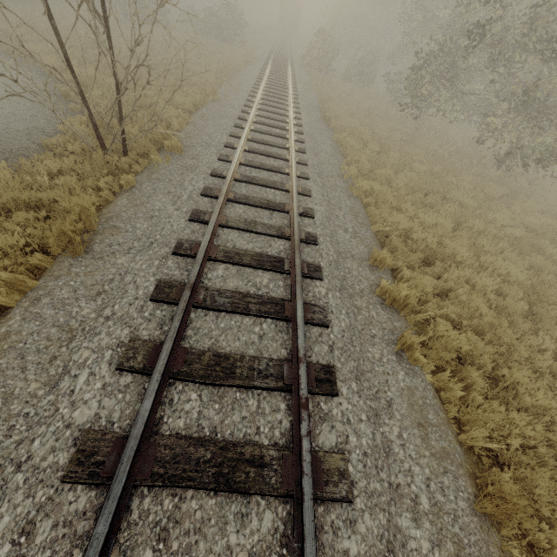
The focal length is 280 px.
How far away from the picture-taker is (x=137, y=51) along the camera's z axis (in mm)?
16516

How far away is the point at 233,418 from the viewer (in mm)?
2898

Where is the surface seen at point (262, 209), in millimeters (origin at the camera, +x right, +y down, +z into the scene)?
(-349, -1498, 6031)

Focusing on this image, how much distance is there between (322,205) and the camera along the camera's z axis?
6.80 m

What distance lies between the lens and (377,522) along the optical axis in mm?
2543

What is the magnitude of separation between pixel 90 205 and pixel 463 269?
7977 mm

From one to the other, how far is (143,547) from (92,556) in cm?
37

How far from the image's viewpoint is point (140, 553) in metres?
2.09

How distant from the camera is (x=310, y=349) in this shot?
146 inches

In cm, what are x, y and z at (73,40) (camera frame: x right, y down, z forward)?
(-1026, -1191, 1394)

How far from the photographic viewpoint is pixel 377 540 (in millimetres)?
2451

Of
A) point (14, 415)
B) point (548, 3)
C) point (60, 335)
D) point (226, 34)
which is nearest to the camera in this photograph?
point (14, 415)

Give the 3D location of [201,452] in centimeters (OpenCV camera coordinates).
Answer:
(-71, 161, 258)

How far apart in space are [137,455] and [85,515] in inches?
19.1

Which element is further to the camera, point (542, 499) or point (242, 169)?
point (242, 169)

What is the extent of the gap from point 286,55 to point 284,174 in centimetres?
3002

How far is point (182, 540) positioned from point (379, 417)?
2364 millimetres

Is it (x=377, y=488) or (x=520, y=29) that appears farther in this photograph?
(x=520, y=29)

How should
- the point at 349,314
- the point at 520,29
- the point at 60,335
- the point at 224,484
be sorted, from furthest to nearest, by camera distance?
1. the point at 520,29
2. the point at 349,314
3. the point at 60,335
4. the point at 224,484

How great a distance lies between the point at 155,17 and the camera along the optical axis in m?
5.76

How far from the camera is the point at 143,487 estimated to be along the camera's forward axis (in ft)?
7.75

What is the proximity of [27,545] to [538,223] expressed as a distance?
45.9 feet

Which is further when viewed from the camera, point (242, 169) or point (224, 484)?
point (242, 169)
